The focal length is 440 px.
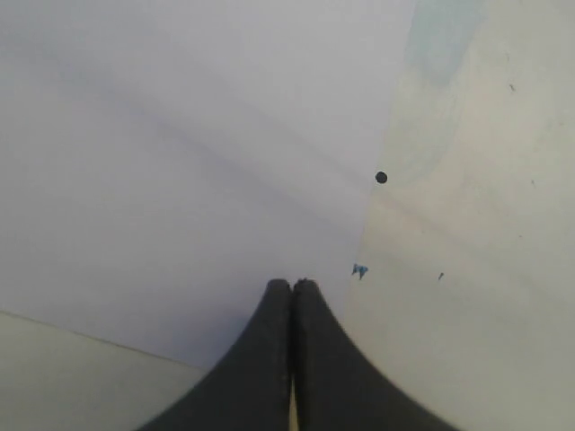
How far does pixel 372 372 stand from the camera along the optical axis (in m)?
0.08

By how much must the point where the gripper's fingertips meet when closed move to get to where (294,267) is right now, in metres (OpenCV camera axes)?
(0.000, -0.011, 0.007)

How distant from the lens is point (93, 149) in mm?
124

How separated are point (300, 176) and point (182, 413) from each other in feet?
0.28

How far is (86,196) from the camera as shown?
12.0cm

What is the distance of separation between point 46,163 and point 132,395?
0.211ft

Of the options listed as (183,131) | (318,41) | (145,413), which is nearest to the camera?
(145,413)

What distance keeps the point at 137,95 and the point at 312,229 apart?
0.214ft

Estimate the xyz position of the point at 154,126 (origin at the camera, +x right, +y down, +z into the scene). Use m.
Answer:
(-0.039, -0.020, 0.130)

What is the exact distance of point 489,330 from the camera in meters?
0.14

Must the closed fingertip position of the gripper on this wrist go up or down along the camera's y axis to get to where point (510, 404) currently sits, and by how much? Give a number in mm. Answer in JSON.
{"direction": "down", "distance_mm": 30}

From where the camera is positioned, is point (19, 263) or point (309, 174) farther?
point (309, 174)

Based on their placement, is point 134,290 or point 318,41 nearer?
point 134,290

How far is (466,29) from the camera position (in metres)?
0.17

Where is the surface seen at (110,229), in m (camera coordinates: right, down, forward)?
(-0.047, 0.009, 0.118)

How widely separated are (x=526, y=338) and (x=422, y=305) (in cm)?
3.6

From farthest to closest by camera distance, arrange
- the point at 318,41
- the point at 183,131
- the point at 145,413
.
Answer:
the point at 318,41 → the point at 183,131 → the point at 145,413

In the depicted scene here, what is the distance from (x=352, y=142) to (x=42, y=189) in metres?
0.09

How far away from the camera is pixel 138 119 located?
129 mm

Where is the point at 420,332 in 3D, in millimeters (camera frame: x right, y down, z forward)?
(39, 40, 131)

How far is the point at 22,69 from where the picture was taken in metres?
0.13

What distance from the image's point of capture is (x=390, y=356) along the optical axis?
127mm

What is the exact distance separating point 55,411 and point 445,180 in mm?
128

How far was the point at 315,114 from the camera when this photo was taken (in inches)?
5.66

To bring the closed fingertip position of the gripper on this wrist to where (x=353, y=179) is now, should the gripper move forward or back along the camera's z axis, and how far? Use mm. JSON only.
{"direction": "forward", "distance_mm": 20}

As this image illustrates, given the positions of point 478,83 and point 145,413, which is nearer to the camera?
point 145,413

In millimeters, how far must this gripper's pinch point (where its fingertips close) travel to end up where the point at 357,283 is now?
23
